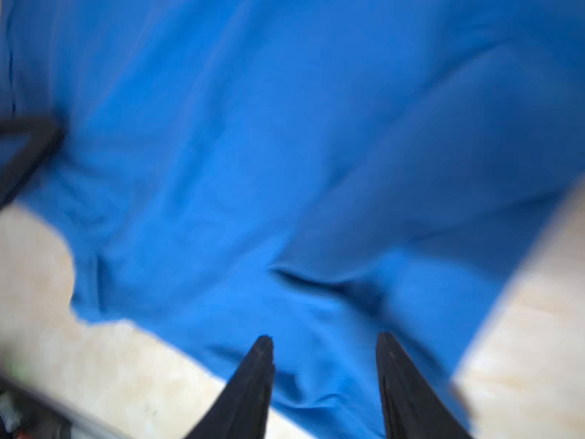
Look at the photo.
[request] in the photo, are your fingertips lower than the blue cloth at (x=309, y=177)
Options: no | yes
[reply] yes
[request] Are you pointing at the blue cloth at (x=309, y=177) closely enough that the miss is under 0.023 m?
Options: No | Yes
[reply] No
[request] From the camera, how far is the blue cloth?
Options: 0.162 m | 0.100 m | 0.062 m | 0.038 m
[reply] 0.162 m
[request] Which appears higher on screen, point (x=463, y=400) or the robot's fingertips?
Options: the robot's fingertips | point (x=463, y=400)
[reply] the robot's fingertips
